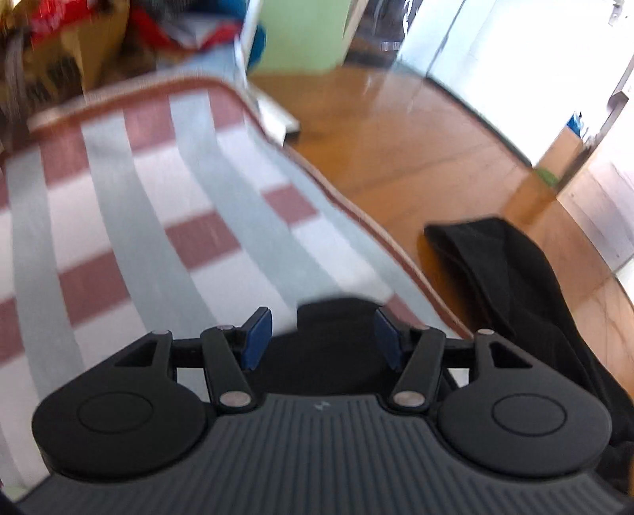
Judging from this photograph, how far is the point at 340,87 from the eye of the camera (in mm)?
741

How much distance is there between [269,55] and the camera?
2.037ft

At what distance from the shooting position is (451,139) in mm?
847

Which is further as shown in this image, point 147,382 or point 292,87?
point 292,87

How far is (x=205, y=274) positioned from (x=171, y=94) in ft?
0.908

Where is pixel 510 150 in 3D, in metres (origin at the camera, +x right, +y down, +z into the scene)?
(0.891, -0.492, 1.143)

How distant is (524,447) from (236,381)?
0.230 ft

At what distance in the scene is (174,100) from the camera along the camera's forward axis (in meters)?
0.347

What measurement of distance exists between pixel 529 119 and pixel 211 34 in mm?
1320

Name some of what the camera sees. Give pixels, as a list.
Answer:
- striped mat [159, 222]

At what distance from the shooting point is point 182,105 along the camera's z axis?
1.170ft

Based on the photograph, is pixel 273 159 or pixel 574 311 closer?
pixel 273 159

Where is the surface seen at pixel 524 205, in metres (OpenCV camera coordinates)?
(0.685, -0.164, 0.829)

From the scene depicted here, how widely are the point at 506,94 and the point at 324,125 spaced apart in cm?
110.3

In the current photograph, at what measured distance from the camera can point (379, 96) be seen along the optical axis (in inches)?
32.13

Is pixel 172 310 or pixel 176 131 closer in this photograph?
pixel 172 310

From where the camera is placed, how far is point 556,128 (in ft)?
2.979

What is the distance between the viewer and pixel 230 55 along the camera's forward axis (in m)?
0.387
